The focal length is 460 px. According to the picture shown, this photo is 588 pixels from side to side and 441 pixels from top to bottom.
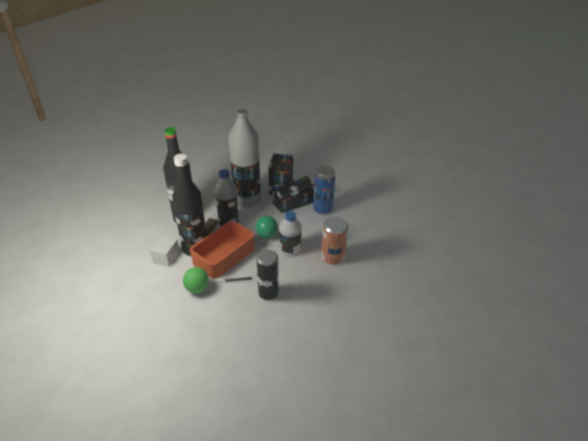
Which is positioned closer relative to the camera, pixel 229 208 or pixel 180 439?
pixel 180 439

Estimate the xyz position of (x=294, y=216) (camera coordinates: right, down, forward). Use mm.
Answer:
(2, -11, 1234)

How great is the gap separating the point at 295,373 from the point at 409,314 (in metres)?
0.33

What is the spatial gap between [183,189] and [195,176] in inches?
17.51

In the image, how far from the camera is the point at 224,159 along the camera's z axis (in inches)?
66.44

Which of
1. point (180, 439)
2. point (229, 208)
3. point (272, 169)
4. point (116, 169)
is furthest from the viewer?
point (116, 169)

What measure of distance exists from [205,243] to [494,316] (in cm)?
76.6

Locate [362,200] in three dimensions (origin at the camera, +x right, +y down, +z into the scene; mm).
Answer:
(221, -66, 1508)

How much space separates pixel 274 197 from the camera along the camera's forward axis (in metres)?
1.46

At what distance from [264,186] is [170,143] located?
0.40 meters

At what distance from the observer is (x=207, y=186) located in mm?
1556

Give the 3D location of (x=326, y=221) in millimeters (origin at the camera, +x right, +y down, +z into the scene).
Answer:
(85, 3, 1229)

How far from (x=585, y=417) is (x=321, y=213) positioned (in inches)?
32.15

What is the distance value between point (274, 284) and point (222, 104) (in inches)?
45.13

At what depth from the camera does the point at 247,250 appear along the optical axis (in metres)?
1.29

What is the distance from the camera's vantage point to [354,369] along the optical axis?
102.9 cm

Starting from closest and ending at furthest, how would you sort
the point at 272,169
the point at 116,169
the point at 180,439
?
1. the point at 180,439
2. the point at 272,169
3. the point at 116,169

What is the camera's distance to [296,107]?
2014 mm

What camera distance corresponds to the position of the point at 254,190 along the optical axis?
4.708 feet

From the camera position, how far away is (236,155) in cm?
135.2

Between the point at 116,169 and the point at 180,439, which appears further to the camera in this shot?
the point at 116,169

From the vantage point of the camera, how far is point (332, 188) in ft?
4.56
